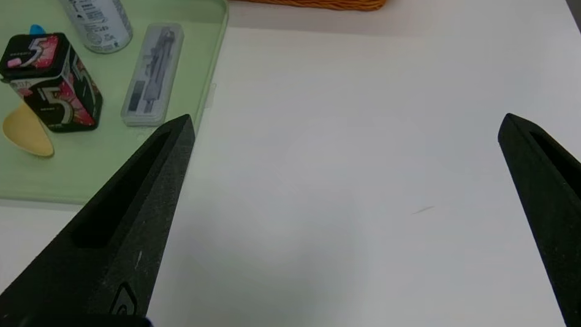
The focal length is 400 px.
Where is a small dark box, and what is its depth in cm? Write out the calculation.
Pixel: (41, 69)
Edges: (20, 35), (78, 130)
Apparent size = √((78 − 20)² + (130 − 35)²) = 111 px
Real size ≈ 8.5 cm
Depth = focal length × real size ÷ apparent size = 400 × 8.5 ÷ 111 = 30.6 cm
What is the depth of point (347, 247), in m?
0.30
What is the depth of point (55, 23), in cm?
42.9
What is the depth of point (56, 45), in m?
0.30
